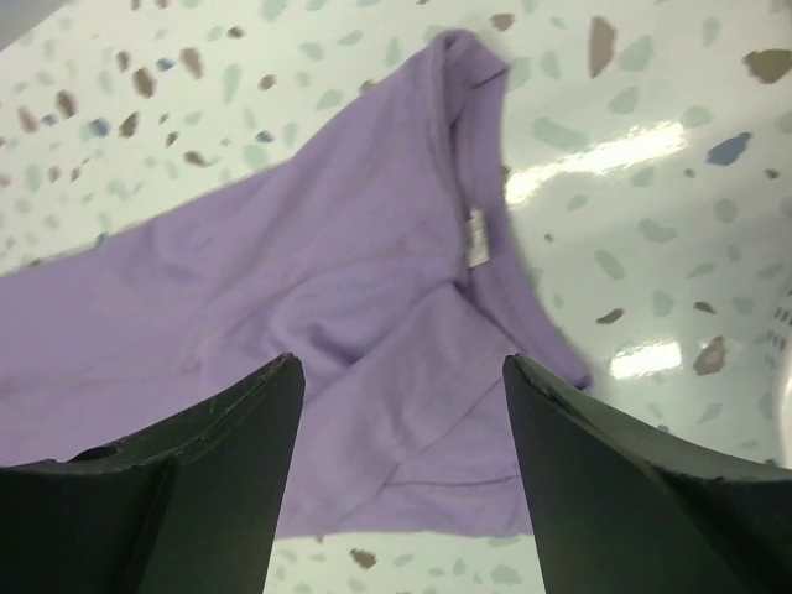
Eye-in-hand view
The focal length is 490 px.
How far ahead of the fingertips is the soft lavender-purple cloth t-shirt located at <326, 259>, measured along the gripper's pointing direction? About 134 millimetres
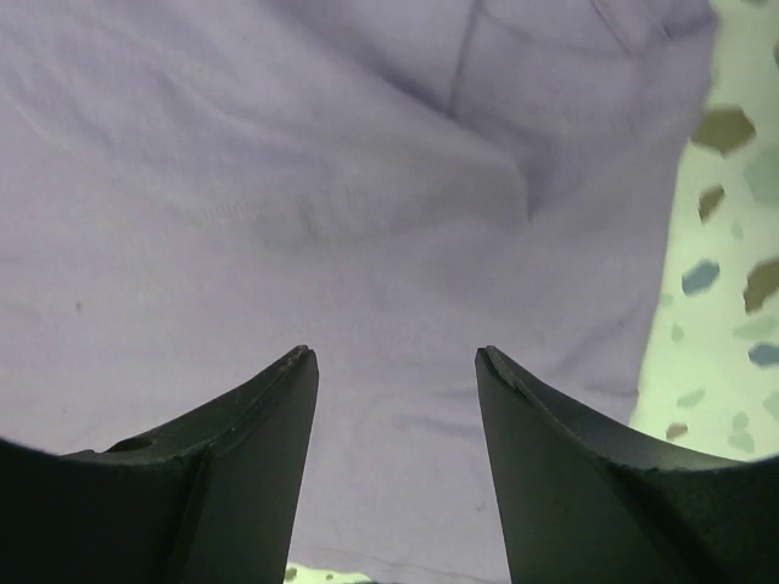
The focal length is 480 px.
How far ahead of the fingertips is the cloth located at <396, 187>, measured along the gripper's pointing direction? About 72 millimetres
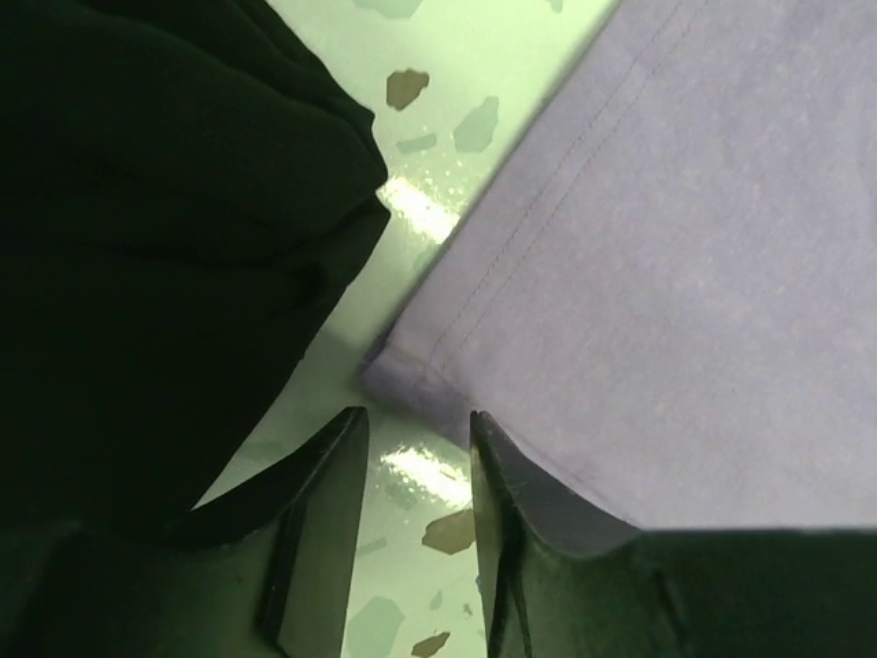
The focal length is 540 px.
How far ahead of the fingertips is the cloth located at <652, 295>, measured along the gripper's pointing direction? About 40 millimetres
